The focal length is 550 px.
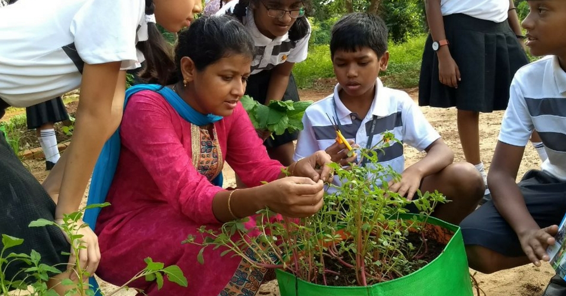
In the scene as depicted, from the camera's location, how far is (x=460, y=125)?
311 centimetres

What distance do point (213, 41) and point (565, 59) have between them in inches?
49.3

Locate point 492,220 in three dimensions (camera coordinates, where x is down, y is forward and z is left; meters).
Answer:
(0.26, 1.96, -0.75)

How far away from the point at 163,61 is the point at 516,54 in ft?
6.71

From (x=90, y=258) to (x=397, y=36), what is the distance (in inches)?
657

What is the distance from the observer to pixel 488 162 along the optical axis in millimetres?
3736

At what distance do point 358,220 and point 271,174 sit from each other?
0.70 metres

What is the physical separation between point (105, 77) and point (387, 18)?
16.5m

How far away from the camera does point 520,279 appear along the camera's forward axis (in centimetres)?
222

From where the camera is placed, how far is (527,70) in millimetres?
2061

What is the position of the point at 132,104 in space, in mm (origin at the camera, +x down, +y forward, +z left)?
(-151, 1918, 515)

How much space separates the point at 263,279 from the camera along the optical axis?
188 cm

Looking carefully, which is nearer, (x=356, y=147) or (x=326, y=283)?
(x=326, y=283)

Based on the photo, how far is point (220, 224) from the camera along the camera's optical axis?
182 cm

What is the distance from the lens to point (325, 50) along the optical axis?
13.5m

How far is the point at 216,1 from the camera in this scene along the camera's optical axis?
6094 mm

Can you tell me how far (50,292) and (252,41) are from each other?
1.11 meters

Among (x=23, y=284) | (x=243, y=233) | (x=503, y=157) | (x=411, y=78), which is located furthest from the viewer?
(x=411, y=78)

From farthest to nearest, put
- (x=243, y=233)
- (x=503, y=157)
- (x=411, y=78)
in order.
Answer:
(x=411, y=78)
(x=503, y=157)
(x=243, y=233)

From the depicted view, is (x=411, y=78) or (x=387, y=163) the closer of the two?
(x=387, y=163)

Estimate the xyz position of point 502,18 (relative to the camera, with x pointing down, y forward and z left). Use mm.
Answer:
(-735, 3093, -1245)

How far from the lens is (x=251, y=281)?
1807 millimetres
